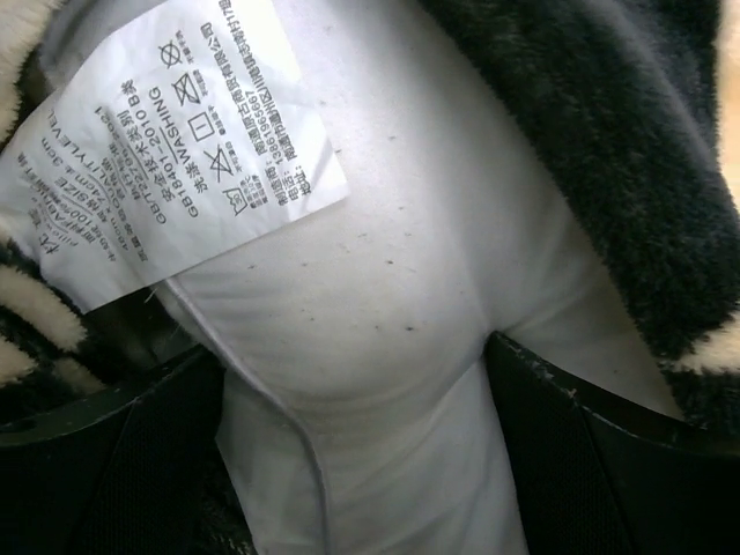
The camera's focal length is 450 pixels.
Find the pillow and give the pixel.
(393, 301)
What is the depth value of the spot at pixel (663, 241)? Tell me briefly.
The spot at pixel (663, 241) lies at roughly 104 mm from the camera.
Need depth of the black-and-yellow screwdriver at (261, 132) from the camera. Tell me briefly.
I'd need a view that shows the black-and-yellow screwdriver, and this one doesn't.
